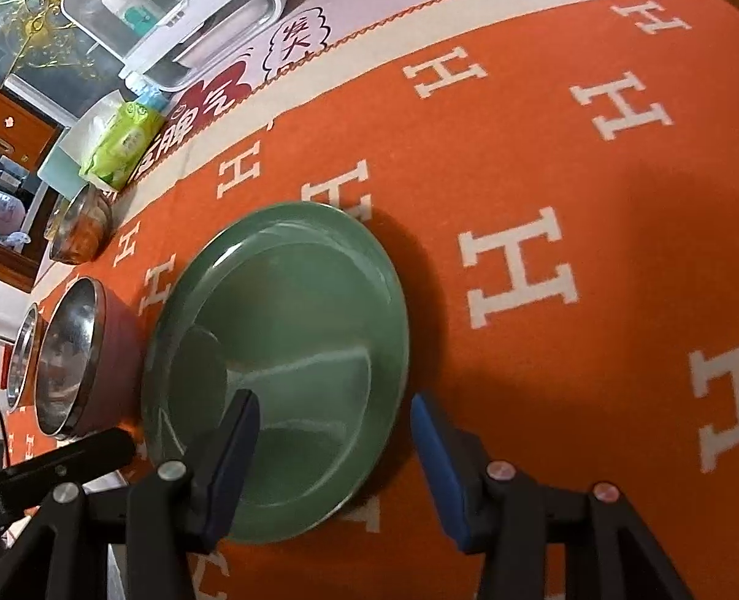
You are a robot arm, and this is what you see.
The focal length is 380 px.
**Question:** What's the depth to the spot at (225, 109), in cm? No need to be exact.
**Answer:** About 34 cm.

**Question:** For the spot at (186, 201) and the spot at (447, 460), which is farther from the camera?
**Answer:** The spot at (186, 201).

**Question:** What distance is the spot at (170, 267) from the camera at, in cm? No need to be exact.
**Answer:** Roughly 27 cm from the viewpoint.

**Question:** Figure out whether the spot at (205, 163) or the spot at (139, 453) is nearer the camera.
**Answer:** The spot at (139, 453) is closer.

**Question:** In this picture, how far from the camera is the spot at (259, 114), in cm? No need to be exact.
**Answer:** It's roughly 30 cm from the lens.

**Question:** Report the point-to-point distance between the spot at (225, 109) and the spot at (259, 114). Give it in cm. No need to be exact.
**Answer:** Roughly 8 cm in a straight line.

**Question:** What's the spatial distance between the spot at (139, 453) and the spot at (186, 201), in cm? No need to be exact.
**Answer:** Close to 22 cm.

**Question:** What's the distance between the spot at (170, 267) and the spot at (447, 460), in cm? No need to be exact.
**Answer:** Straight line: 27 cm.

